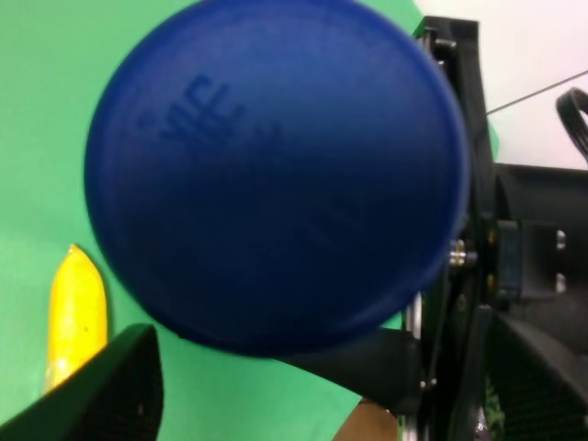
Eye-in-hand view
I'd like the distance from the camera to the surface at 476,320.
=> 15.5 cm or so.
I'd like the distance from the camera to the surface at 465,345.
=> 15.9 cm or so.
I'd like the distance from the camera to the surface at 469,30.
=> 18.0 cm or so.
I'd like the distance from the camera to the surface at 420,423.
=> 17.7 cm or so.
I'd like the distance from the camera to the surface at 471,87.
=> 17.3 cm or so.
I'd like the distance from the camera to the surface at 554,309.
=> 15.4 cm or so.
